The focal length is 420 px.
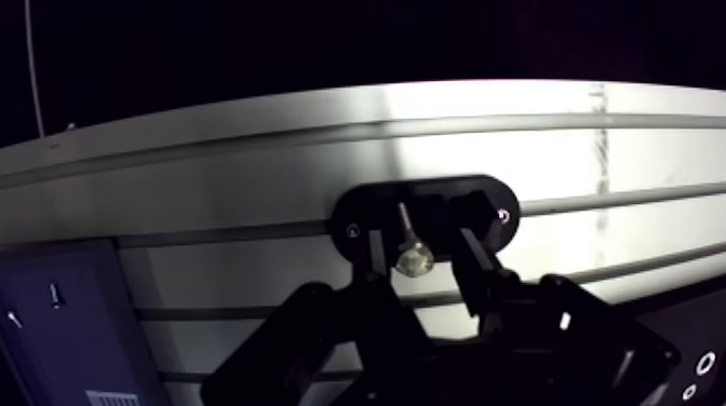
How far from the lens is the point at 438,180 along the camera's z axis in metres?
0.22

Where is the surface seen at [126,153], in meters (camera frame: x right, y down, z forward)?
(-0.130, -0.032, 0.220)

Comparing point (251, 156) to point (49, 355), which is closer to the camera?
point (251, 156)

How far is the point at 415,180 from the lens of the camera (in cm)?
22.0

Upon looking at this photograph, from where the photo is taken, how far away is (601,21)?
0.651 ft

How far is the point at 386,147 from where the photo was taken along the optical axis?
21.7 centimetres

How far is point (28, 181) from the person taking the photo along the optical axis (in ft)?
0.73

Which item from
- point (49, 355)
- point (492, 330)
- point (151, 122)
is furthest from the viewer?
point (49, 355)

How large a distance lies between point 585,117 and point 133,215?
0.911 ft

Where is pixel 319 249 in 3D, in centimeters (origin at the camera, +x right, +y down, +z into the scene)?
(-1.6, 2.4, 23.0)

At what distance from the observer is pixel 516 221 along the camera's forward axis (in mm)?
216

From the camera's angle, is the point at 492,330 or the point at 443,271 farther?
the point at 443,271

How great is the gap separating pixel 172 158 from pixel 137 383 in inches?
6.37

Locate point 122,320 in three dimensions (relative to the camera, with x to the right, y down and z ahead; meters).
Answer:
(-0.146, 0.074, 0.234)

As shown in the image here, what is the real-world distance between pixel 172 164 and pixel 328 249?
0.10m

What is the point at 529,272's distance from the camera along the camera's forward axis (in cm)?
23.3

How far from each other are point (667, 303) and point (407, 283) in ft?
0.68

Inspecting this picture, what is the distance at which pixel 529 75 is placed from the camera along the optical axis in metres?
0.21

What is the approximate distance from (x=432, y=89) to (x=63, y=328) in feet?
0.96

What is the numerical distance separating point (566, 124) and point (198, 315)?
25.3 cm

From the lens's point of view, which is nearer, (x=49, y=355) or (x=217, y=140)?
(x=217, y=140)

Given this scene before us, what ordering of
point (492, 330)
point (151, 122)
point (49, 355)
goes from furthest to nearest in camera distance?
point (49, 355), point (151, 122), point (492, 330)

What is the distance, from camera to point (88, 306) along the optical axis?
23.3 centimetres
